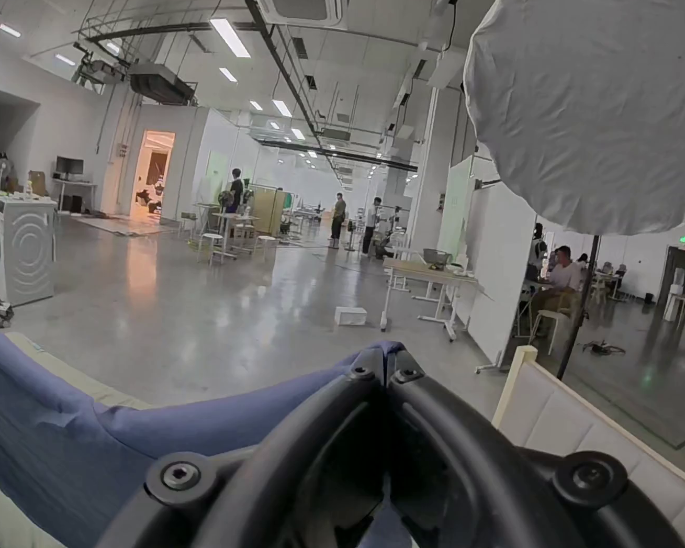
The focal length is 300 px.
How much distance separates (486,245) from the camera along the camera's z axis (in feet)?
9.994

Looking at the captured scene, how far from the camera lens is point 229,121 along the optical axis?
677.3cm

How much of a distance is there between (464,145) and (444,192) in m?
1.097

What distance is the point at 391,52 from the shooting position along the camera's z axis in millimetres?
5121

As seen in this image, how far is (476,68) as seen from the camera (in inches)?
23.93

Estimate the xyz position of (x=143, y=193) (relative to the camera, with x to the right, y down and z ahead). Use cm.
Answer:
(-508.5, -177.3, 630.3)

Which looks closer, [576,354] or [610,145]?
[610,145]

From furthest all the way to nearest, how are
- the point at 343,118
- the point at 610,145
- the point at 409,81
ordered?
the point at 343,118, the point at 409,81, the point at 610,145

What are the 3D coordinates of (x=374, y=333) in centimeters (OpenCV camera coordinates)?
(33.0, 62.9, 310.6)

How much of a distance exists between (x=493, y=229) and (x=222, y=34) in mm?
4576

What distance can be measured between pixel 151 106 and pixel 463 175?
753.9 centimetres

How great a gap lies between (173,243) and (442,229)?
193.69 inches

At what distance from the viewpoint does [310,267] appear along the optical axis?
5.553m

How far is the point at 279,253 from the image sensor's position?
6.225m

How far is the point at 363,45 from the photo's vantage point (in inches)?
201.65

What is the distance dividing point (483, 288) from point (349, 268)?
10.798ft

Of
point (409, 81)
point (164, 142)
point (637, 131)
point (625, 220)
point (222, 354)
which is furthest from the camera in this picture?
point (164, 142)

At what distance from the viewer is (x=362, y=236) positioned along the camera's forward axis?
7.048 m

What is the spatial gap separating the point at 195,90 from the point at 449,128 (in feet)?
20.773

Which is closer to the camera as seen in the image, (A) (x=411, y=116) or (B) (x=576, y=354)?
(B) (x=576, y=354)

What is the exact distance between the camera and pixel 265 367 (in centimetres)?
214.5

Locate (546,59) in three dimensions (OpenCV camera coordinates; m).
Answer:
(0.485, -0.510, 0.465)

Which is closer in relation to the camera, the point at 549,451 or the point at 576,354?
the point at 549,451
